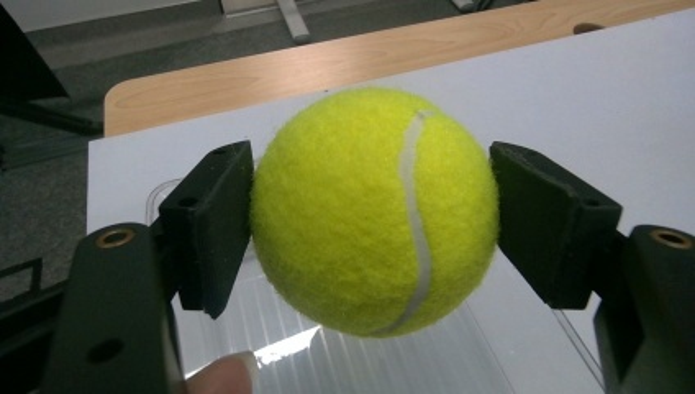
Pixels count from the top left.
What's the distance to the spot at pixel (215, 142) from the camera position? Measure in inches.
11.6 inches.
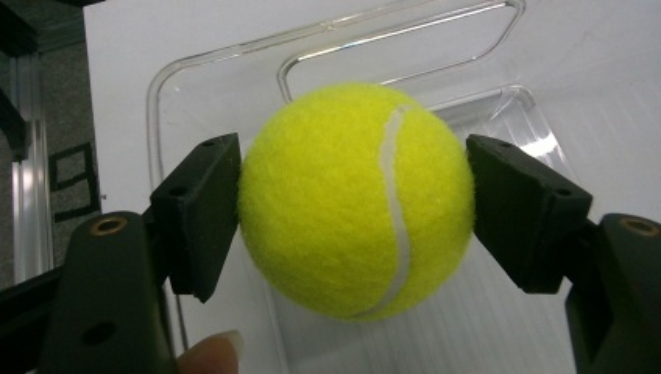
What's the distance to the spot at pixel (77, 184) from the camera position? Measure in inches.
37.8 inches.
